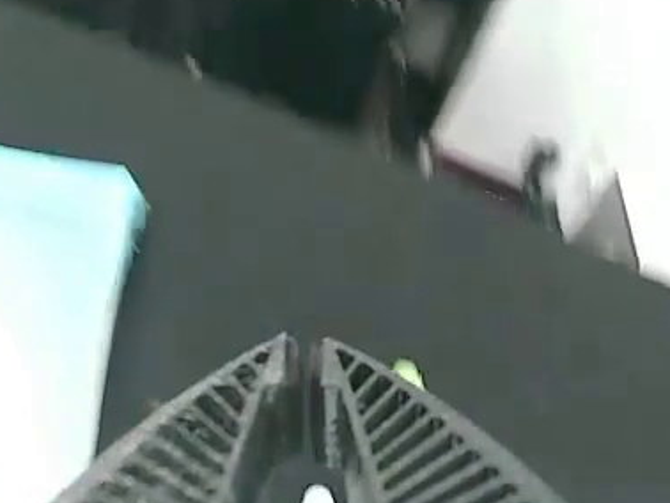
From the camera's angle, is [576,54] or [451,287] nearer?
[451,287]

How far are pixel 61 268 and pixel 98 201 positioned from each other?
47 mm

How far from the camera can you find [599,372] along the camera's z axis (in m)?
0.409

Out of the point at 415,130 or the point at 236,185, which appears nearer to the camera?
the point at 236,185

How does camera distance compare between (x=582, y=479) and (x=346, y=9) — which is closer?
(x=582, y=479)

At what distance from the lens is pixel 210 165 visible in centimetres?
44.3

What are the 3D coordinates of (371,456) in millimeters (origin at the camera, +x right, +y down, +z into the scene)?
(4, 25, 99)

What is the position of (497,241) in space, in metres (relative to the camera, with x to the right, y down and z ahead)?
(0.095, -0.006, 0.466)

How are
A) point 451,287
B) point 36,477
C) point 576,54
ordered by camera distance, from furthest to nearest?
point 576,54, point 451,287, point 36,477

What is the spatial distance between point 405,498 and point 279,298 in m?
0.295

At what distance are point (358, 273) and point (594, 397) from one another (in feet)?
0.432

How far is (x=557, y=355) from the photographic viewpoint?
1.347 feet

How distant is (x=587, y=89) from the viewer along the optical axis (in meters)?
1.346

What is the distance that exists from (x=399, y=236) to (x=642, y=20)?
38.01 inches

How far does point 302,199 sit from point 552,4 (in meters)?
1.064

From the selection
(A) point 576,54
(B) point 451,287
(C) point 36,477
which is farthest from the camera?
(A) point 576,54

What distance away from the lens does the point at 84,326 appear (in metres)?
0.342

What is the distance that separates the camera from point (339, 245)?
1.394ft

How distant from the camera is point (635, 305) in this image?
45.8cm

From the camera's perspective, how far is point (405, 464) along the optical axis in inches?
3.80

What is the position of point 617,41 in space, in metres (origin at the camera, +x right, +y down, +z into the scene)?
(0.455, -0.338, 1.271)

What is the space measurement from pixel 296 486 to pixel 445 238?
0.617 feet

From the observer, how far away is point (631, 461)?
0.372m
